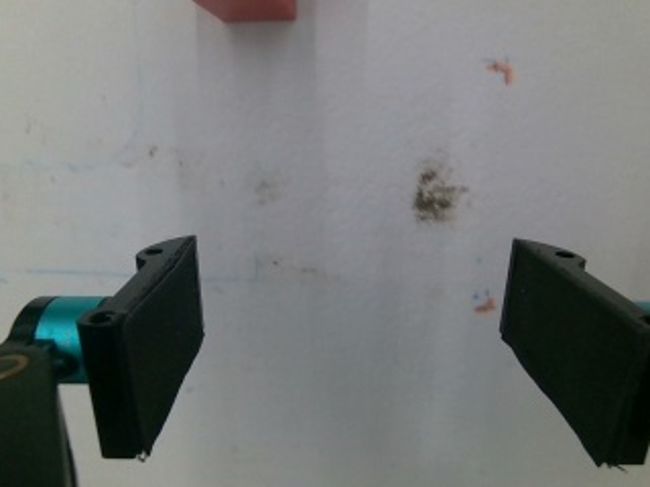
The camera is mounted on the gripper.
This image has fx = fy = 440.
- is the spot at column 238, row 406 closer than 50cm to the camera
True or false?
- true
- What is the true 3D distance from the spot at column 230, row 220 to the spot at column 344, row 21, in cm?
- 10.0cm
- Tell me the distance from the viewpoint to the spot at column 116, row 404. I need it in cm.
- 6.8cm
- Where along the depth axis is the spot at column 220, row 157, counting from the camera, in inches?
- 8.0in
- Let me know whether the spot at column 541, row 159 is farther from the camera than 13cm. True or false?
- true
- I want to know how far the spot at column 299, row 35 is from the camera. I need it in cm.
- 18.6cm
